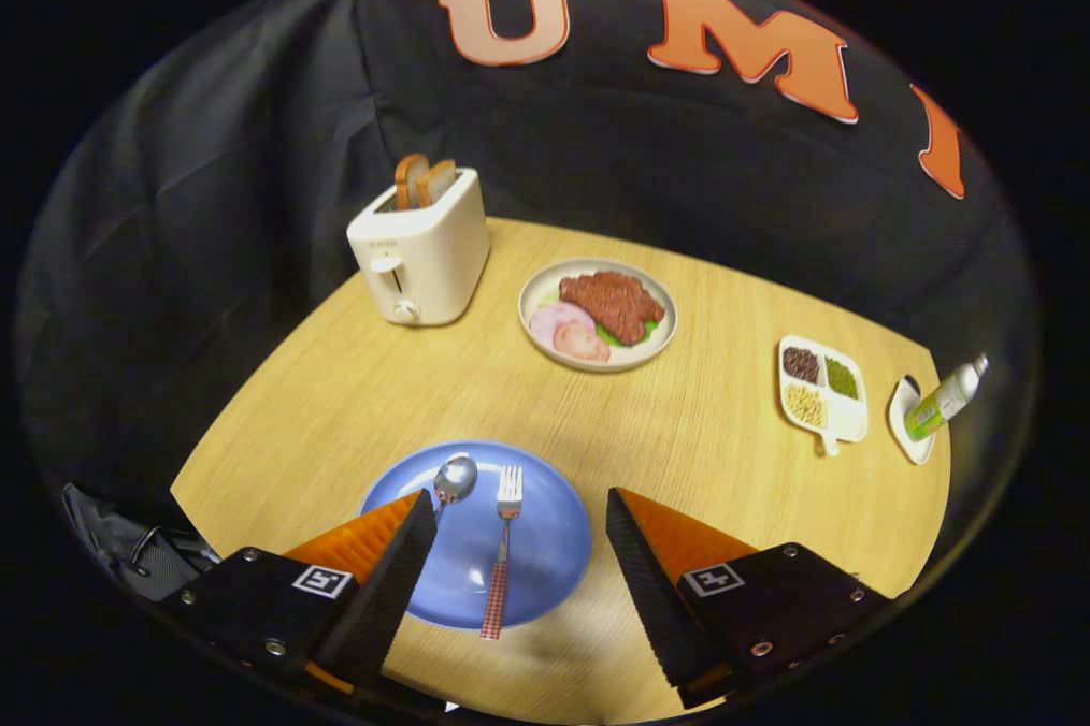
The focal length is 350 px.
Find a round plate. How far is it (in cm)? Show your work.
Position in the image: (541, 289)
Edge pixels: (519, 314), (676, 314)
Span in pixels = 676 - 519 = 157 px
Real span ≈ 21.5 cm
Distance = focal length × real span / span in pixels = 350 × 21.5 / 157 = 47.9 cm
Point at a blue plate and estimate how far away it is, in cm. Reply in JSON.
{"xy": [550, 531], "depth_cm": 27.0}
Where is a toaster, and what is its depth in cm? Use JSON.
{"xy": [421, 246], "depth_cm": 37.2}
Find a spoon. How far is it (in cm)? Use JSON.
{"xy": [455, 480], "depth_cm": 30.0}
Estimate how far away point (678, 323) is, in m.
0.45
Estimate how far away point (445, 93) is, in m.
0.54
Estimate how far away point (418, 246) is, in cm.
37.1
